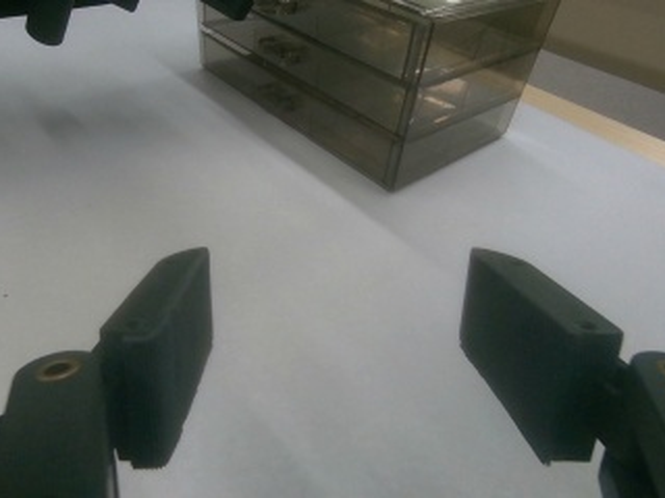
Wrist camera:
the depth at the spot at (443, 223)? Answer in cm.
27.6 centimetres
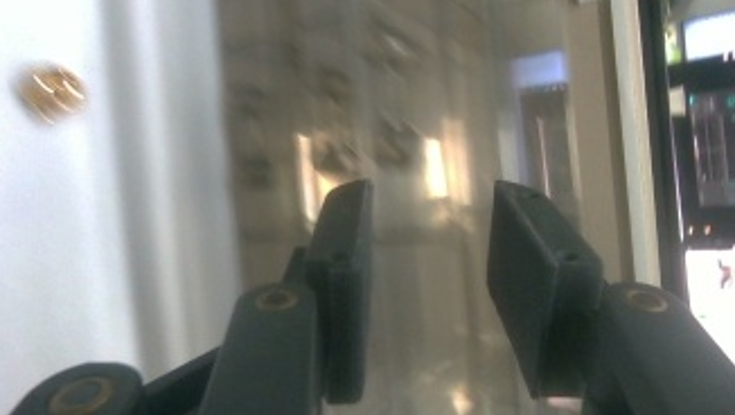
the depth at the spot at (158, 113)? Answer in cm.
16.5 centimetres
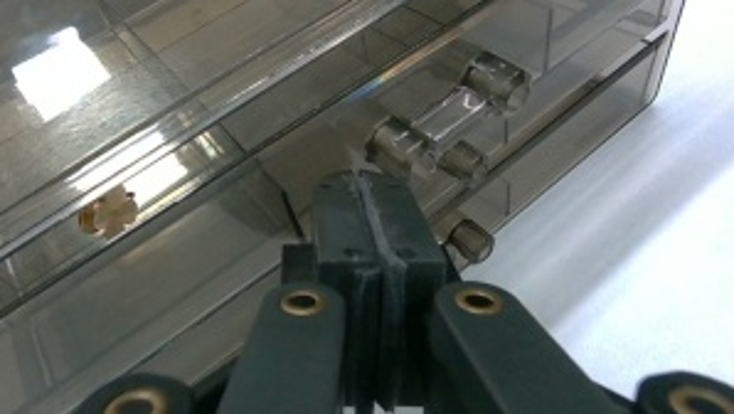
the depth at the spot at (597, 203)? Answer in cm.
19.4 centimetres
